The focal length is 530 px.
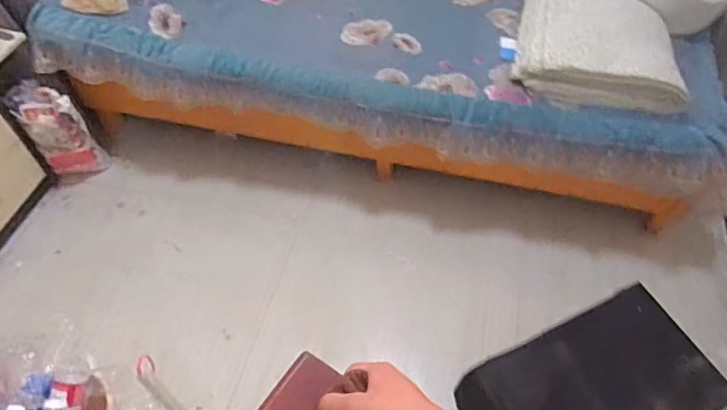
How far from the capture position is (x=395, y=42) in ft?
5.087

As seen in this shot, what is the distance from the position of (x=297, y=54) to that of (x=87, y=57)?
0.573m

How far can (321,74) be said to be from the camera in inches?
59.95

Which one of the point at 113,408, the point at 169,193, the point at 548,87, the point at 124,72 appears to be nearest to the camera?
the point at 113,408

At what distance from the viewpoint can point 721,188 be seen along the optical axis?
1.367 meters

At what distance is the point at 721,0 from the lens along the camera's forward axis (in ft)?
4.649

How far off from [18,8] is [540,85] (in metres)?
1.406

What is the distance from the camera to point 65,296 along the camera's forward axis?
1.595m

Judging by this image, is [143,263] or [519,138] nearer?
[519,138]

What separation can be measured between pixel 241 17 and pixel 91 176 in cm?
71.1

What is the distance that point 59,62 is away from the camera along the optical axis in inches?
63.06

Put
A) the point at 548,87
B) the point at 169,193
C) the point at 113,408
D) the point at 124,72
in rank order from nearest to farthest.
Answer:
the point at 113,408 < the point at 548,87 < the point at 124,72 < the point at 169,193

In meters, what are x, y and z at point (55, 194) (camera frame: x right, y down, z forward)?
(-0.934, -0.025, 1.771)

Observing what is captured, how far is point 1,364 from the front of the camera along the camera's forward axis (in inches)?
45.45

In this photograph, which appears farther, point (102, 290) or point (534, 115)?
point (102, 290)

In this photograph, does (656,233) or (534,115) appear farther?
(656,233)

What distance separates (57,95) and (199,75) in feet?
1.296

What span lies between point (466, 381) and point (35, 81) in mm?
1421

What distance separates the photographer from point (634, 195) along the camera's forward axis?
1527mm

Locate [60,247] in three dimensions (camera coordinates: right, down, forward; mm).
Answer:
(-874, 129, 1673)

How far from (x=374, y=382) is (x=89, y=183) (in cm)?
161.2

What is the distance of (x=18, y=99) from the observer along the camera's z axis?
63.28 inches

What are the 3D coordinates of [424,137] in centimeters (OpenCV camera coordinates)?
(18.7, -19.7, 155.6)
